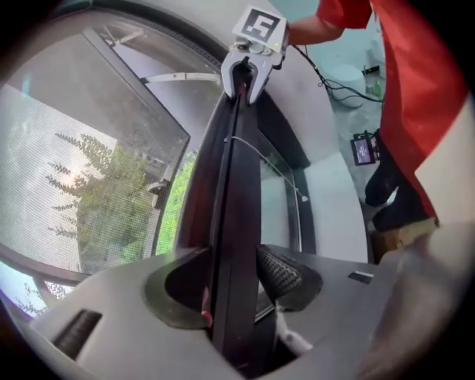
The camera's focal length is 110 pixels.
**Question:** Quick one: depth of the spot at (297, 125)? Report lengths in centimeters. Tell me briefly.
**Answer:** From the lens, the spot at (297, 125) is about 50.2 centimeters away.

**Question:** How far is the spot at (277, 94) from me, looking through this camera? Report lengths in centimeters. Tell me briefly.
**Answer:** In this image, the depth of the spot at (277, 94) is roughly 38.2 centimeters.

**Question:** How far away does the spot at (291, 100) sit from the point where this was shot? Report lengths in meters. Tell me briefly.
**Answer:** The range from the camera to the spot at (291, 100) is 0.399 meters.

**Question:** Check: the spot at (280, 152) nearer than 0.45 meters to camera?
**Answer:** nope

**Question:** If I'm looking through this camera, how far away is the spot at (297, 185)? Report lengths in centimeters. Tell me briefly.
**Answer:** The camera is separated from the spot at (297, 185) by 73.2 centimeters.

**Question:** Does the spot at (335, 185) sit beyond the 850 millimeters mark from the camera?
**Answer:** nope

